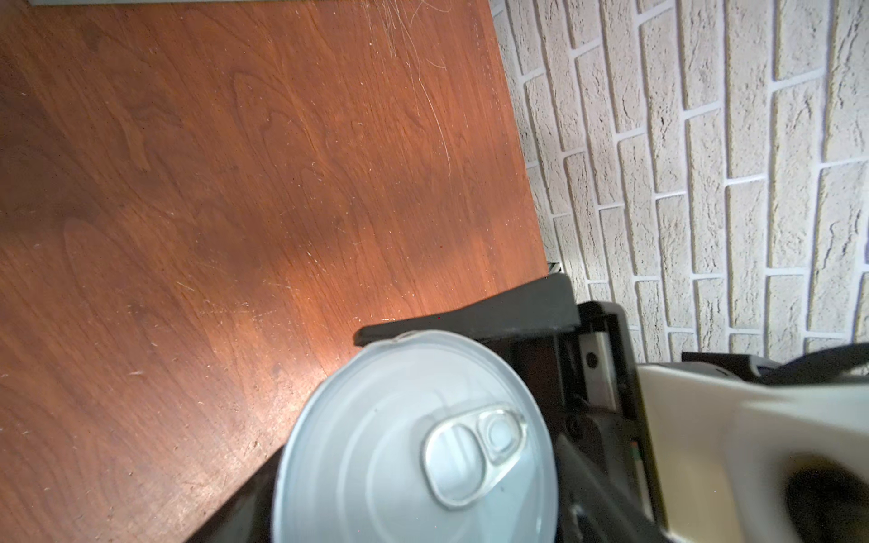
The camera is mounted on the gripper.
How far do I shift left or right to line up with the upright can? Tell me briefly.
My estimate is 0.3 cm left.
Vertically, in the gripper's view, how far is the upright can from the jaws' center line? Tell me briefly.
You need 1.8 cm up.
